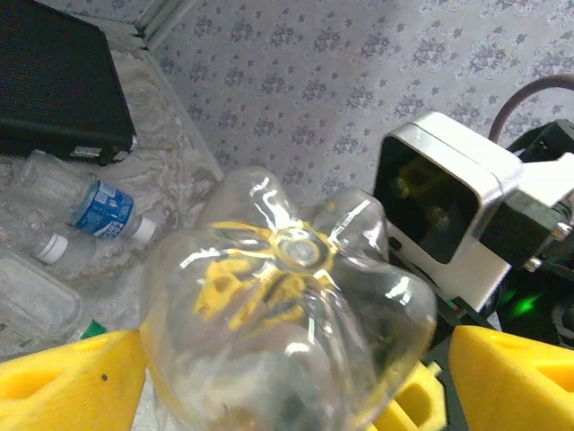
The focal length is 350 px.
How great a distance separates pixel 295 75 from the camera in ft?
2.154

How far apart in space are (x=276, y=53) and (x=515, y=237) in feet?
2.089

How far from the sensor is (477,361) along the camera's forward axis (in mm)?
80

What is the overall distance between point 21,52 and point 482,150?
50.6cm

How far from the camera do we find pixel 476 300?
148mm

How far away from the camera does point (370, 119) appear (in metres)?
0.628

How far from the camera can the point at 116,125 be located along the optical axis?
47.0cm

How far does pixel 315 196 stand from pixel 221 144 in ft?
0.783

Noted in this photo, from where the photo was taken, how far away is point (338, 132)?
2.161 ft

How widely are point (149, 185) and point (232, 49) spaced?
1.078 ft

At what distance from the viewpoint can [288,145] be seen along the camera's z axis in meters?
0.708

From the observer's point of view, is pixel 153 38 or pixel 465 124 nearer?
pixel 465 124

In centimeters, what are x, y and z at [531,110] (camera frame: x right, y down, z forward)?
(36.3, -15.9, 52.6)

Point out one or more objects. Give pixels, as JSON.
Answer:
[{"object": "clear plastic bottle", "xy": [287, 269]}]

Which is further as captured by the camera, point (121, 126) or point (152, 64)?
point (152, 64)

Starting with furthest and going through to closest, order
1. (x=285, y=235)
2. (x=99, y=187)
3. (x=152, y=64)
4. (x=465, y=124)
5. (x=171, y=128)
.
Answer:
1. (x=152, y=64)
2. (x=171, y=128)
3. (x=465, y=124)
4. (x=99, y=187)
5. (x=285, y=235)

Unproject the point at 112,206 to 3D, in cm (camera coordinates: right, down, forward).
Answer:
(-21.4, -1.2, 41.8)

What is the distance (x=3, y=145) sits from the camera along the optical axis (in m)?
0.386
